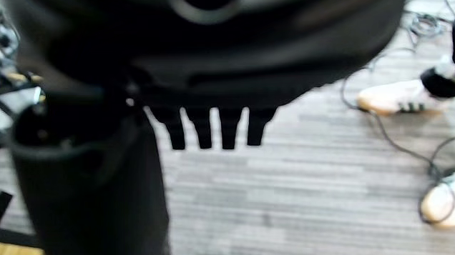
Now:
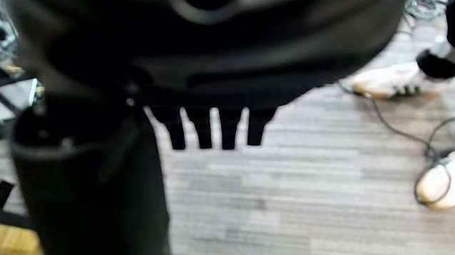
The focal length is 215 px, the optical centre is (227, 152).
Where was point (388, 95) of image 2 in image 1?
[392, 111]
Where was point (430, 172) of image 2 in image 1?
[434, 190]
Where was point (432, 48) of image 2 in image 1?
[438, 68]
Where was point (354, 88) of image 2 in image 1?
[359, 104]
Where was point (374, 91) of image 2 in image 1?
[378, 107]
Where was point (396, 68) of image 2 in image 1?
[401, 85]
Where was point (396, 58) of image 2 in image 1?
[400, 74]
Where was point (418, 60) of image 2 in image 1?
[422, 78]
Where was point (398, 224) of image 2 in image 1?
[403, 243]
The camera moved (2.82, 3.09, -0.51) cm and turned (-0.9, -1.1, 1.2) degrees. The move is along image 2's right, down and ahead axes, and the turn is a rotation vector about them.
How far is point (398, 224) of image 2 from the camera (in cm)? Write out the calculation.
Match in image 1: (403, 243)
Lens distortion: small
Without the rotation = (403, 243) rotated by (0.9, 1.1, -1.2) degrees = (411, 237)
Shift in x = 411 − 398 = 13 px
Pixels from centre = 411 − 227 = 184 px
Depth = (focal length × move right − pixels from centre × move ahead) / shift = (215 × 2.82 − 184 × (-0.51)) / 13 = (606.3 − (-93.84)) / 13 = 700.14 / 13 = 53.9 cm
